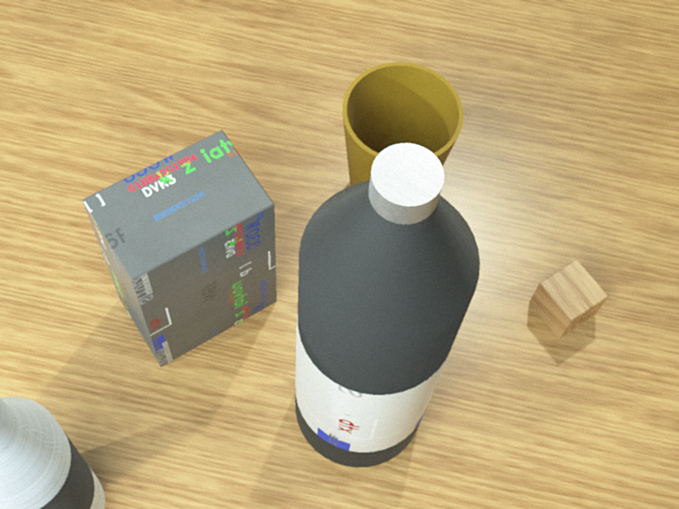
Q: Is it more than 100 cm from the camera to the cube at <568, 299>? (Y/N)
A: N.
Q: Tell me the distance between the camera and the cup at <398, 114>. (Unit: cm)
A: 72.4
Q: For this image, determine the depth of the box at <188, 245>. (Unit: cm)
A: 57.1
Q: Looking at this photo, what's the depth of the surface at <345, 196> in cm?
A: 45.9
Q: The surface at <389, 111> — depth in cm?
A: 72.1
